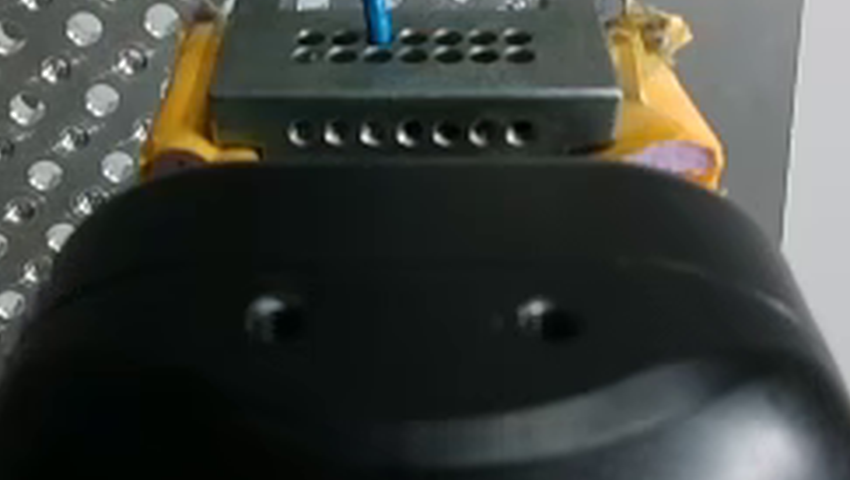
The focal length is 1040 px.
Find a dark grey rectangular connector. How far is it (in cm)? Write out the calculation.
Position in the image: (494, 82)
Edges: (214, 76), (613, 71)
Span in the image = sqrt((613 - 214)^2 + (76 - 71)^2) = 399 px
Real span: about 4.7 cm
Depth = focal length * real span / span in the image = 1040 * 4.7 / 399 = 12.3 cm
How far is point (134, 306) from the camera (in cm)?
7.8
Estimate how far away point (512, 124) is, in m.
0.124
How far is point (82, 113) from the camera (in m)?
0.288
